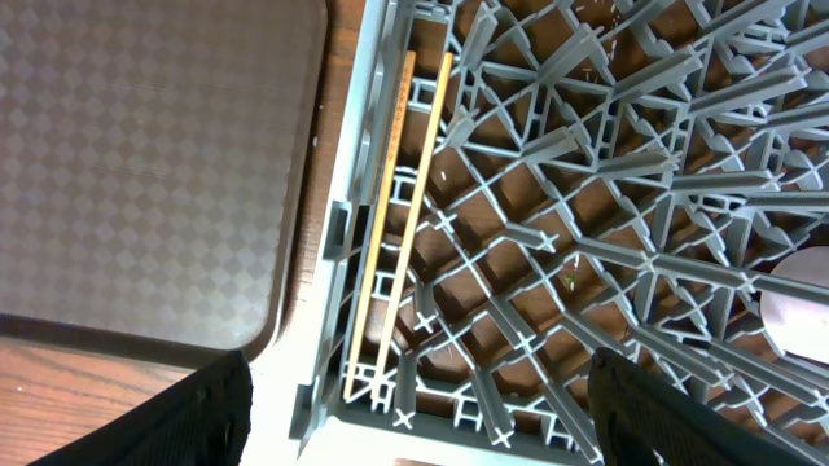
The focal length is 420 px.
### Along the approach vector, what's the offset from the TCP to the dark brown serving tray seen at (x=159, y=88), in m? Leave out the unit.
0.242

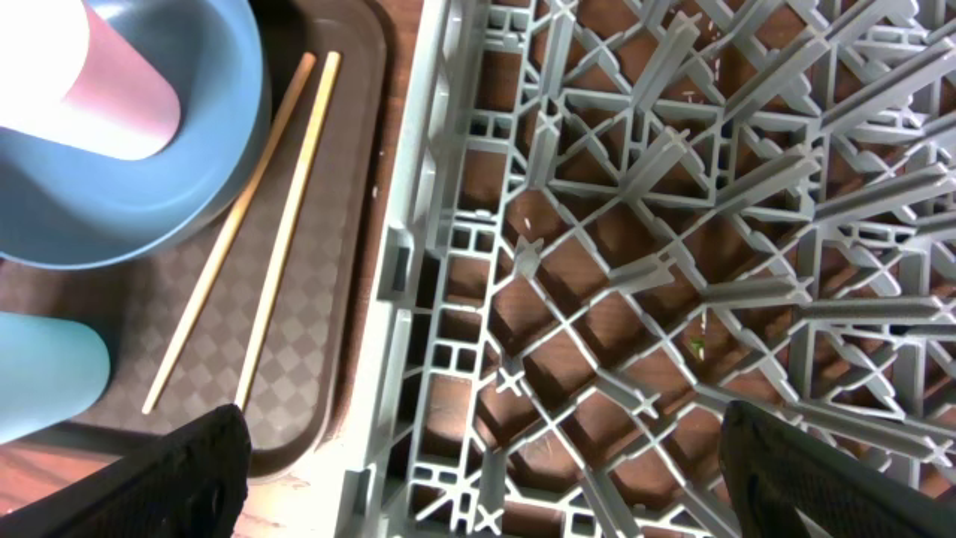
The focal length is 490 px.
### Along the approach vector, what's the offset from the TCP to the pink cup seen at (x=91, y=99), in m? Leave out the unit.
0.174

